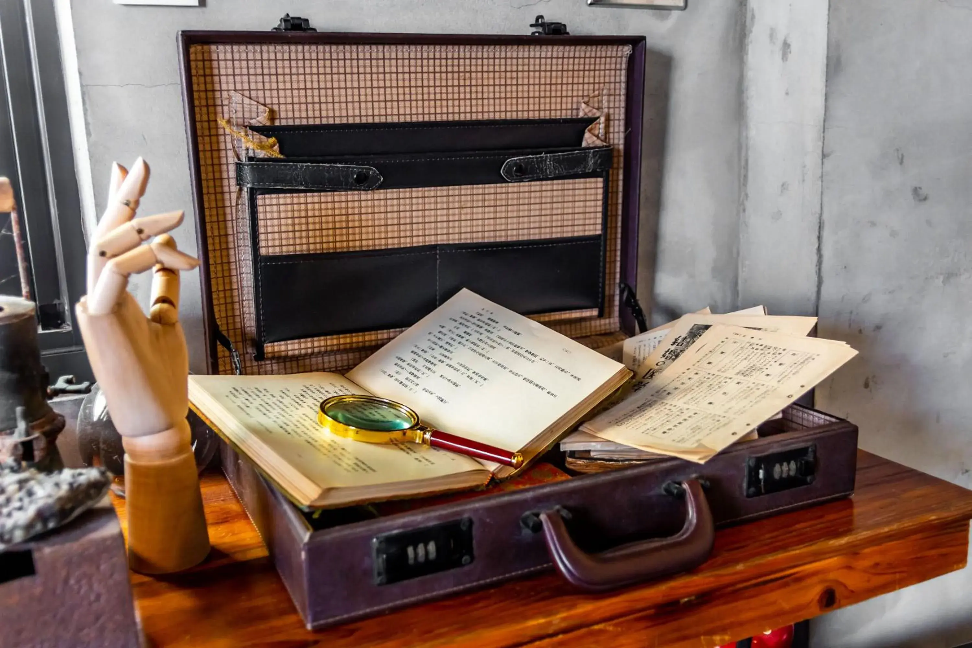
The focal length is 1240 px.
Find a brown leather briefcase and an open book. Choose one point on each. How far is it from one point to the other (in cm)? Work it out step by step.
Brown leather briefcase: at (424, 225), depth ~ 113.9 cm
Open book: at (430, 379), depth ~ 105.0 cm
Offset across the image ~ 13.8 cm
Depth offset = 113.9 - 105.0 = 8.9 cm
Distance = sqrt(offset across the image**2 + depth offset**2) = sqrt(13.8**2 + 8.9**2) = 16.4 cm
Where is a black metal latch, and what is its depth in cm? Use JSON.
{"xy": [781, 471], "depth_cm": 97.8}
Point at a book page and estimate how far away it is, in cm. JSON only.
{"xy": [302, 431], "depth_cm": 93.9}
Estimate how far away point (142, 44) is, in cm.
106.0
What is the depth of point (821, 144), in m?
1.197
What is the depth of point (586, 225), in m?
1.208
